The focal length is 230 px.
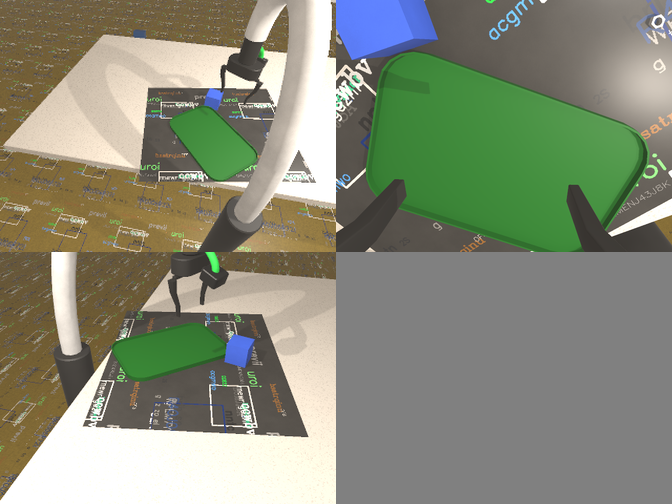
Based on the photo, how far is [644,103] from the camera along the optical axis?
21.8 cm

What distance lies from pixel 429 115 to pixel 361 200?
0.497 feet

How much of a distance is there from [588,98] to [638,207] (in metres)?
0.144

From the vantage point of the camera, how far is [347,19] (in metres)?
0.160

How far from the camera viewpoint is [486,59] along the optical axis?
0.701ft

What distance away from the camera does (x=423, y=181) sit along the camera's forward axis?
26.3cm

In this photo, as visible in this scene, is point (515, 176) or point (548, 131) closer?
point (548, 131)

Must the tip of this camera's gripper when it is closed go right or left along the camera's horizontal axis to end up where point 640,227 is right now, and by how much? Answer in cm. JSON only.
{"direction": "right", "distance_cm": 19.6}

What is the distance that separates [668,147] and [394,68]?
0.941 feet

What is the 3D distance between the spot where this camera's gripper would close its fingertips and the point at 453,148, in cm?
15.3

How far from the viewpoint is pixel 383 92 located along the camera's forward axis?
0.750ft

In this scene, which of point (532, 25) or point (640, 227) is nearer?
point (532, 25)

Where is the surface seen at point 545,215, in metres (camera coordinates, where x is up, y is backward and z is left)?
(-0.105, -0.267, -0.049)

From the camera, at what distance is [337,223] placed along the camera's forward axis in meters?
0.299

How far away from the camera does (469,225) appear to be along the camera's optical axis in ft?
0.912

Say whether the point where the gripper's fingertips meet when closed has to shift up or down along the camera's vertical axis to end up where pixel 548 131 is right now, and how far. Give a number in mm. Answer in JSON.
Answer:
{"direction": "up", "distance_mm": 23}

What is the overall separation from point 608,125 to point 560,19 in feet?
0.364

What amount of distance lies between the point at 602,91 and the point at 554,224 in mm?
165

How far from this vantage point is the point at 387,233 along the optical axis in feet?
0.979

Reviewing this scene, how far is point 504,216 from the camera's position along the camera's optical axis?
272 millimetres

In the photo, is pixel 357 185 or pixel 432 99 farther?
pixel 357 185

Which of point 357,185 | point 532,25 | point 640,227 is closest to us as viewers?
point 532,25

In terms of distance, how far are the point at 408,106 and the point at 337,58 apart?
0.081m

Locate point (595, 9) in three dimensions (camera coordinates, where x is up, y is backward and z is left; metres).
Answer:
(0.100, -0.194, -0.079)

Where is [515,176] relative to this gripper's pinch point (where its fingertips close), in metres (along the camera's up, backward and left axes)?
(-0.028, -0.153, -0.021)

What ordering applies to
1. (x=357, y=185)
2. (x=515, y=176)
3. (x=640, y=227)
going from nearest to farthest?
(x=515, y=176) < (x=357, y=185) < (x=640, y=227)

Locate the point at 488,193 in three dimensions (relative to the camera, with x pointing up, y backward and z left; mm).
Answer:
(-79, -262, 19)
